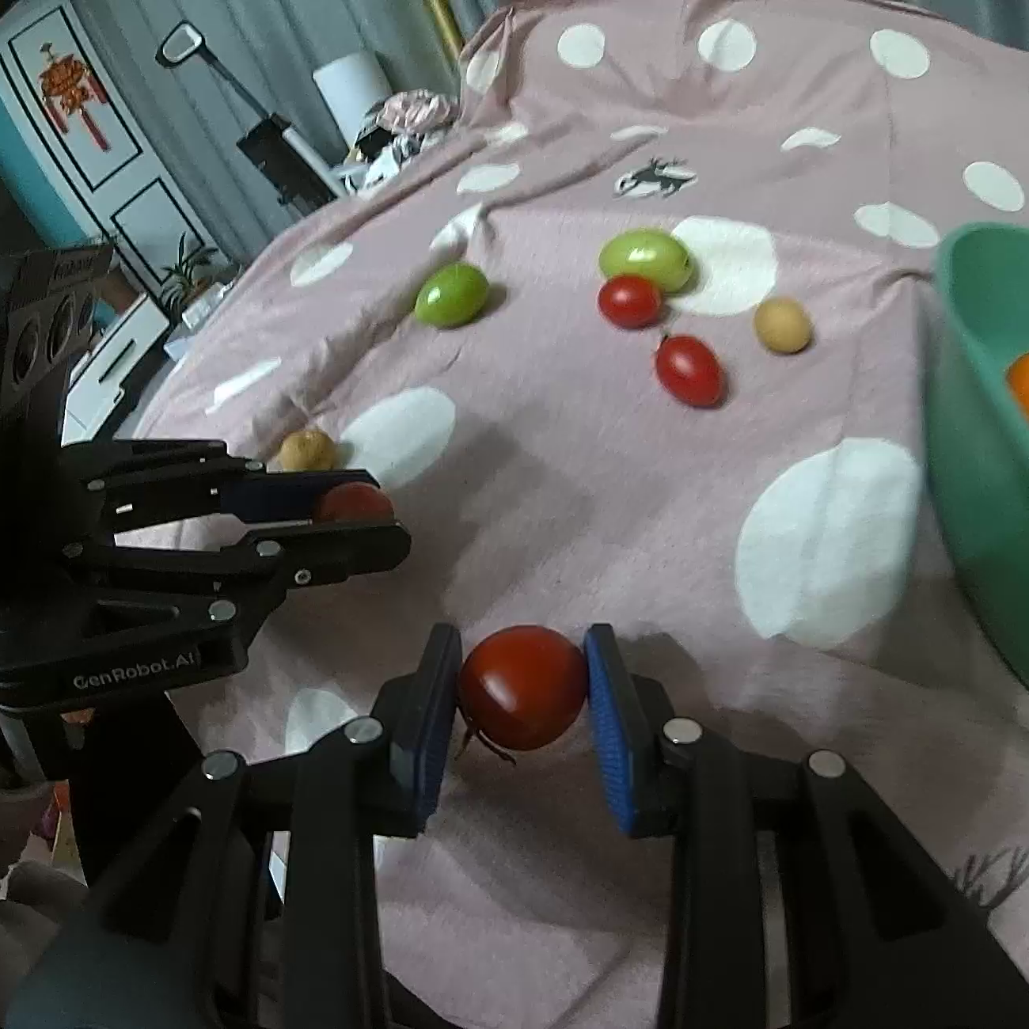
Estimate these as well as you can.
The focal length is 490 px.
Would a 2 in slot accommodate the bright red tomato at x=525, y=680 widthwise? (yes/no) yes
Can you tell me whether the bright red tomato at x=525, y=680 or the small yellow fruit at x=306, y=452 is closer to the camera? the bright red tomato
